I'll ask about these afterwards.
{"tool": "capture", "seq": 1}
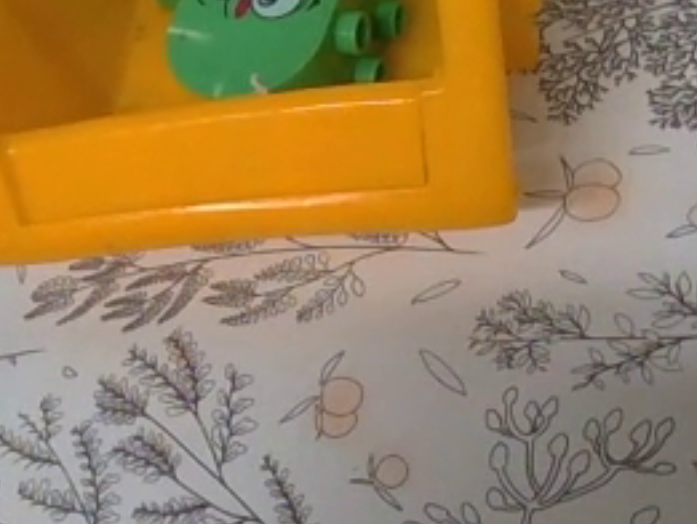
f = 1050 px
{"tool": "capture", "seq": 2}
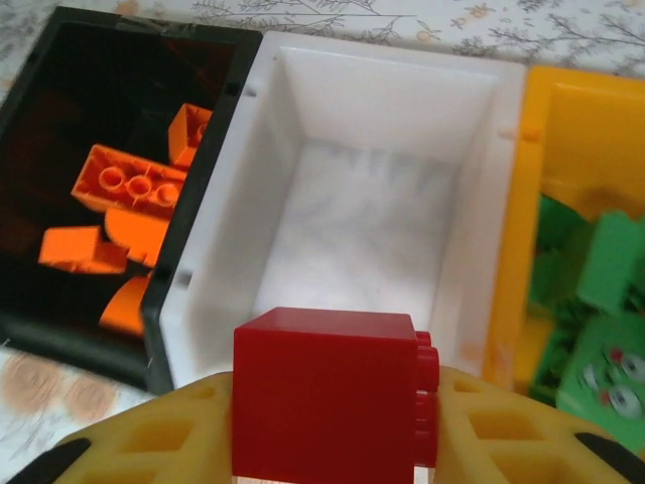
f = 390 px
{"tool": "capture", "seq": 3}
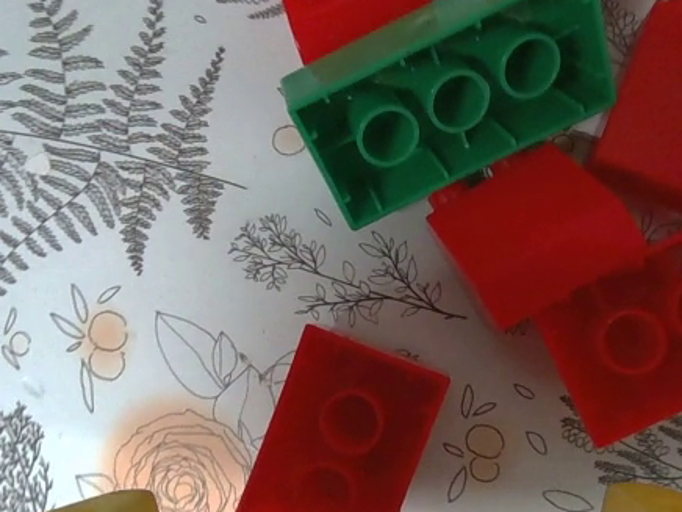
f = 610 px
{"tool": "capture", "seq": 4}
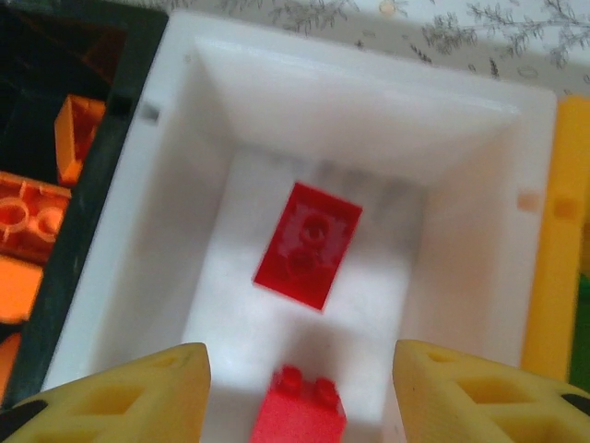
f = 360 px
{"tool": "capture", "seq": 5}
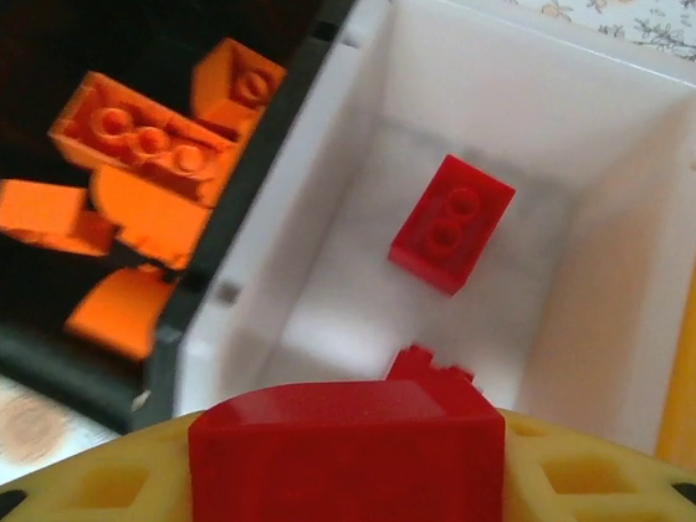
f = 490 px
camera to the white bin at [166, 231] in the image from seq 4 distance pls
approx. 12.1cm
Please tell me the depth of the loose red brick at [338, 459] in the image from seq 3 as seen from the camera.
approx. 12.4cm
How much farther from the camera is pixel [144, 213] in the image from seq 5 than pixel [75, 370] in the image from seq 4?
8.9cm
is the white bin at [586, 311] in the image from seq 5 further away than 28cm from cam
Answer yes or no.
no
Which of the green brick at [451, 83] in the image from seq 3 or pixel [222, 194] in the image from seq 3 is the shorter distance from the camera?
the green brick at [451, 83] in the image from seq 3
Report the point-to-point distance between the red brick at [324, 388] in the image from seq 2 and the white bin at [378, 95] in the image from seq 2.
approx. 15.9cm
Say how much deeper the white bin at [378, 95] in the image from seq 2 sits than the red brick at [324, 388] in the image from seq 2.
approx. 12.1cm
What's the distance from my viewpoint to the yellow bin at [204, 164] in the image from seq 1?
approx. 20.6cm
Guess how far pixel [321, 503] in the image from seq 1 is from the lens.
approx. 20.7cm
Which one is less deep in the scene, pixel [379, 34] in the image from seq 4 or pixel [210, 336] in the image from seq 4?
pixel [210, 336] in the image from seq 4
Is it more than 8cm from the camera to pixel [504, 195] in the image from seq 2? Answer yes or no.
yes
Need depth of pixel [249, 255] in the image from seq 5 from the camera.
approx. 13.2cm
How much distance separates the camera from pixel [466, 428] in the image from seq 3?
approx. 14.1cm
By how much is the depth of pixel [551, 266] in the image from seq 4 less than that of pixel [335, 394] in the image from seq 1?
12.4cm
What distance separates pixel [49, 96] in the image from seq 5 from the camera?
approx. 19.0cm
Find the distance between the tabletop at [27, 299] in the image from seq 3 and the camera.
approx. 16.1cm
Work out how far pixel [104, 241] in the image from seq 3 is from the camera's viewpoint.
approx. 16.0cm
